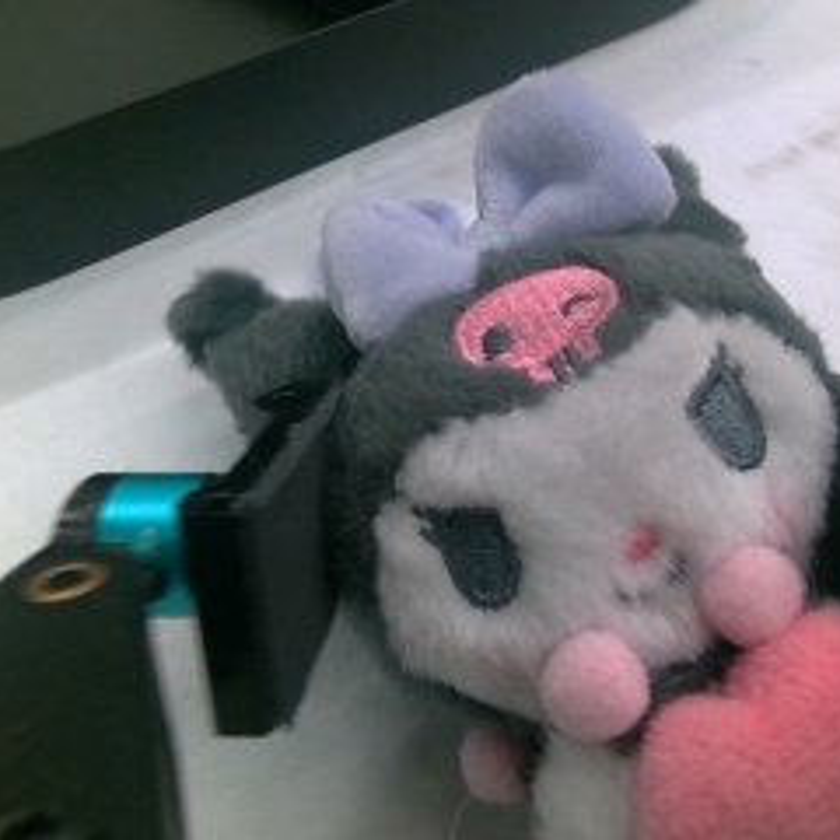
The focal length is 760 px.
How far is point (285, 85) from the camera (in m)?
0.142
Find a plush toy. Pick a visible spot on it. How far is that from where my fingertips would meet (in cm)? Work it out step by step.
Where the fingertips would meet: pixel (576, 470), depth ≈ 11.4 cm
Plush toy: pixel (568, 358), depth ≈ 8.0 cm
Forward = object depth - fingertip depth = 8.0 - 11.4 = -3.4 cm
Right of the fingertips ≈ -0.4 cm
Down from the fingertips ≈ -1.4 cm
Distance = sqrt(forward^2 + right^2 + down^2) = sqrt((-3.4)^2 + (-0.4)^2 + (-1.4)^2) = 3.7 cm
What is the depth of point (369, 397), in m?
0.085
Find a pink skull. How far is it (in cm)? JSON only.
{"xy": [530, 323], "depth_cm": 8.4}
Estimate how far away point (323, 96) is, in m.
0.149
